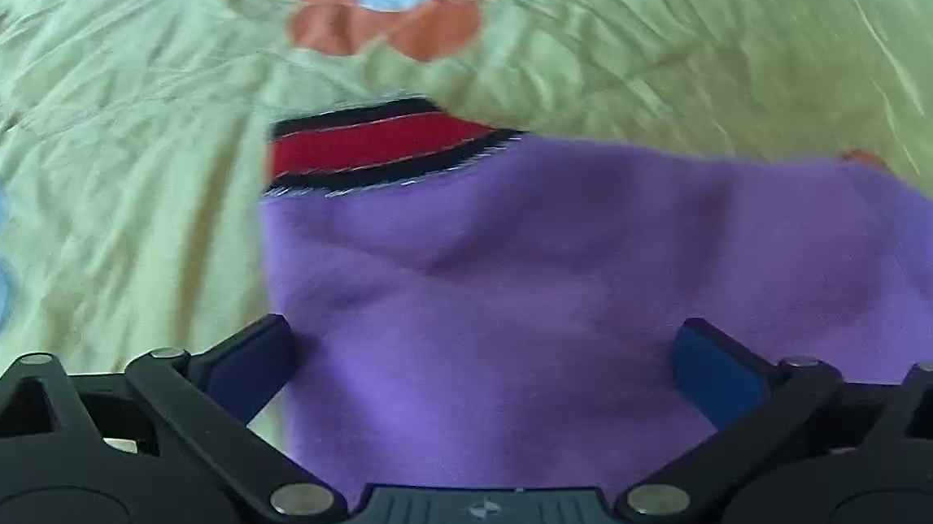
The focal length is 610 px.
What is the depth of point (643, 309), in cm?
14.1
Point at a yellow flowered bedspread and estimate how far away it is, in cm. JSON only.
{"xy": [90, 20], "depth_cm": 22.6}
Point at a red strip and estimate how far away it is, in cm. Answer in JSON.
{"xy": [384, 141], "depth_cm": 17.3}
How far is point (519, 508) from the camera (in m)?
0.061
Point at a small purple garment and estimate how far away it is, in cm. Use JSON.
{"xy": [483, 318], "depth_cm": 13.3}
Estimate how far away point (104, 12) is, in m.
0.230
